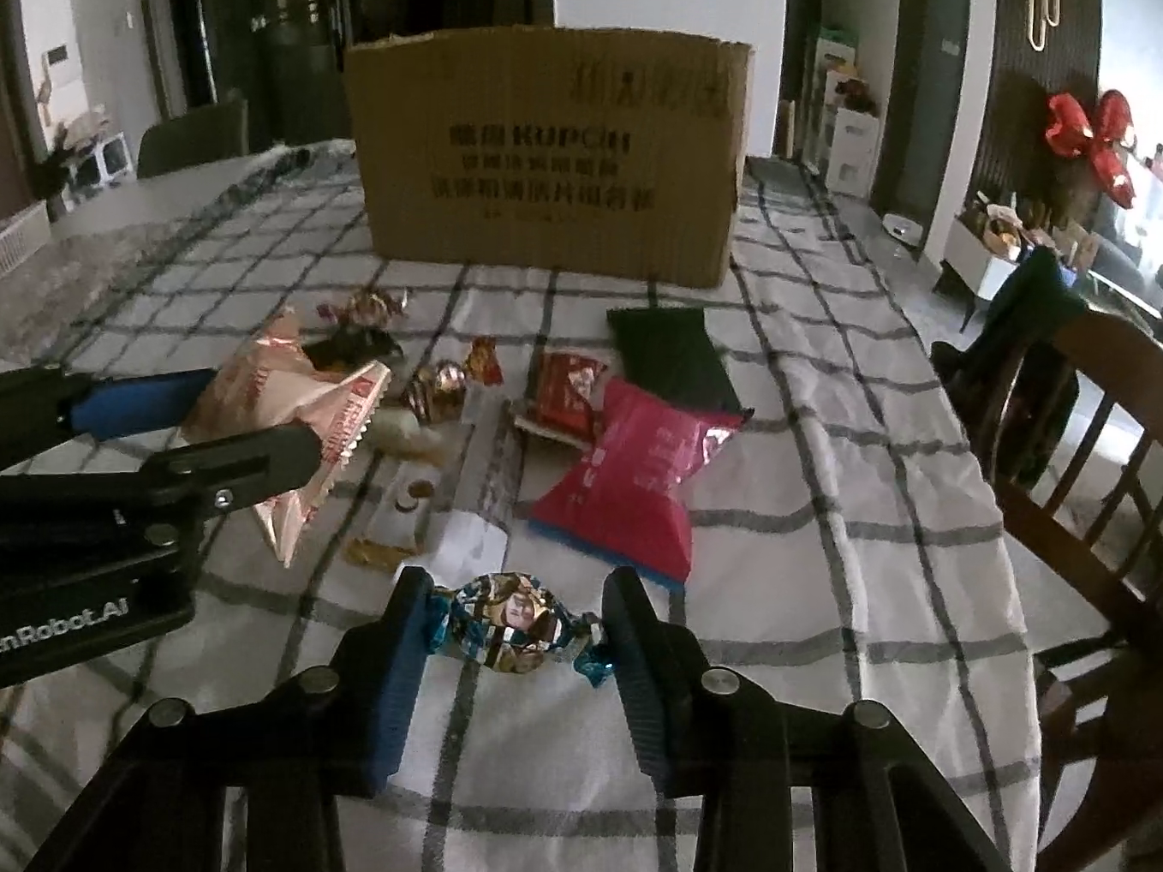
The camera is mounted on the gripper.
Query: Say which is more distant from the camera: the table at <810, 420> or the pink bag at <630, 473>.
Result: The table.
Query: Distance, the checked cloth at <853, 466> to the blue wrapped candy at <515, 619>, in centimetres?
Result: 16.8 centimetres.
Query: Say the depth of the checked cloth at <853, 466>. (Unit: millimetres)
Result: 191 millimetres.
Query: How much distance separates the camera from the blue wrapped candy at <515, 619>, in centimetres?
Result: 10.4 centimetres.
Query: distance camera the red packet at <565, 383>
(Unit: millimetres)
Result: 210 millimetres.
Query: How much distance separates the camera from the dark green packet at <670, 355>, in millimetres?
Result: 235 millimetres.
